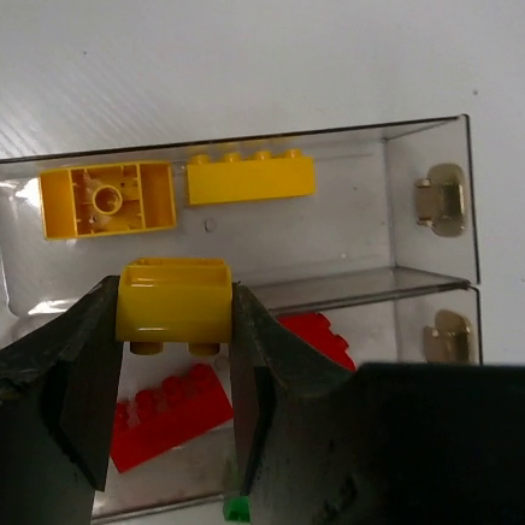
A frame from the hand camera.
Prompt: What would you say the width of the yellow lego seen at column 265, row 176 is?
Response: ~2.0 centimeters.

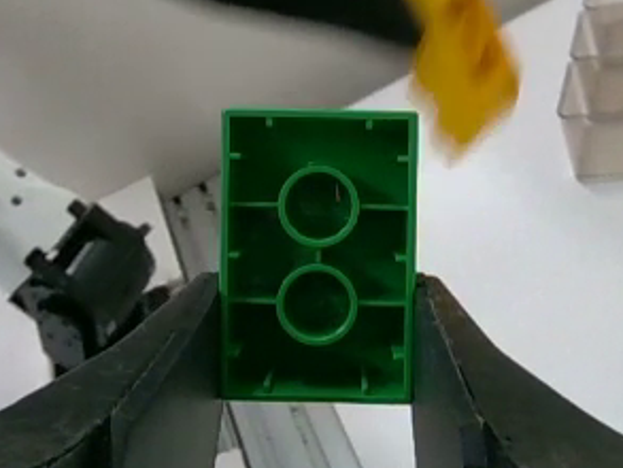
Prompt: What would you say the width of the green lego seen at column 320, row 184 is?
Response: ~3.2 centimeters.

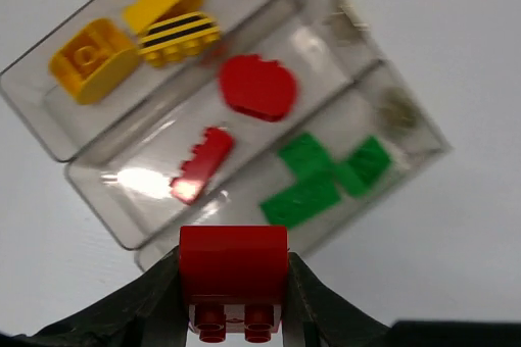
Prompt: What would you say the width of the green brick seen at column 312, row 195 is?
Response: ~3.0 centimeters.

